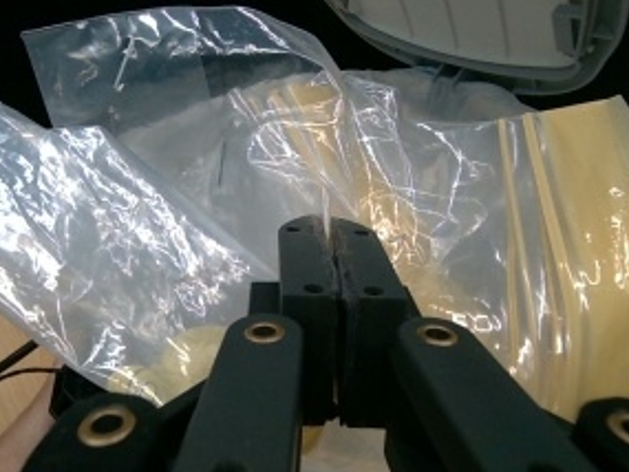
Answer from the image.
Operator: Estimate the camera's range to the lid seen at column 477, row 20. [cm]
Robot: 25.8 centimetres.
Operator: Determine whether the surface at column 274, row 387 is positioned farther from the camera than the surface at column 3, row 362.
Robot: No.
Operator: Give an estimate of the distance between the lid seen at column 477, row 20 and the surface at column 274, row 387. [cm]
Robot: 25.4 centimetres.
